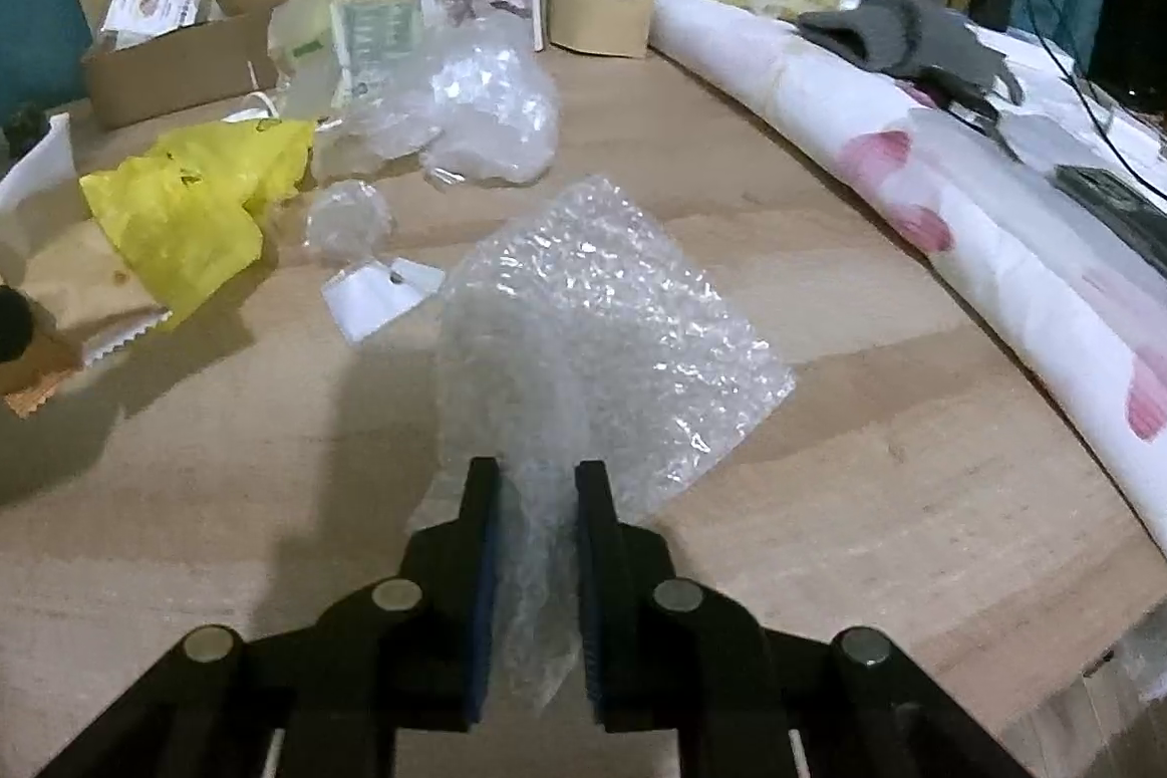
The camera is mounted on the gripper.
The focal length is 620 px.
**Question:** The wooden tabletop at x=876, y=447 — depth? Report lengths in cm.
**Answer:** 18 cm.

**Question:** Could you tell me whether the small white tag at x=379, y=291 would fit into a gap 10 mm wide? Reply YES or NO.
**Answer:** NO.

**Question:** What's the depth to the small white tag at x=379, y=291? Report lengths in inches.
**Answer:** 9 in.

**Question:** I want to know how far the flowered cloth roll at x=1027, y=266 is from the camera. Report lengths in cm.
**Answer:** 20 cm.

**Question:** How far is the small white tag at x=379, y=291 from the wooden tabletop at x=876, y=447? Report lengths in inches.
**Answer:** 7 in.

